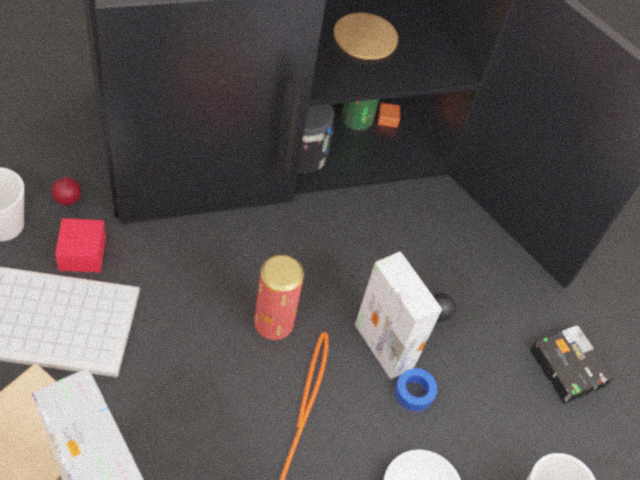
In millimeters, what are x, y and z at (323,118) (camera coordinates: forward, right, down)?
(1231, 5, -178)

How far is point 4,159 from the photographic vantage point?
1.25m

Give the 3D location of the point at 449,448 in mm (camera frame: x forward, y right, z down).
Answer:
(1076, 166, 267)

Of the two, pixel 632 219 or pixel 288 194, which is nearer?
pixel 288 194

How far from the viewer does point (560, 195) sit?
1158mm

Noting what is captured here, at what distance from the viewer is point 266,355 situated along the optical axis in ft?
3.67

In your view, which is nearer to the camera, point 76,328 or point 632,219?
point 76,328

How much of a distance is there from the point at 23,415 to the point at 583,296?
0.79m

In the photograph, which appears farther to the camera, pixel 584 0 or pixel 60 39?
pixel 584 0

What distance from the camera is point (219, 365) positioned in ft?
3.62

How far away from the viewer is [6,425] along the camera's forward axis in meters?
0.96

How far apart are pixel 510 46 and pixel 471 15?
99 millimetres

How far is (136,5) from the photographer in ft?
2.96

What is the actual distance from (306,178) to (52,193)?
1.227 feet

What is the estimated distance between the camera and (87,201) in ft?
4.03

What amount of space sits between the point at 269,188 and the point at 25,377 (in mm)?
433

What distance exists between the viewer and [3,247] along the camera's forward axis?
3.819 feet

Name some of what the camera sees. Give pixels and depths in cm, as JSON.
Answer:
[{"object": "ball", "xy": [66, 191], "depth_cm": 118.9}]
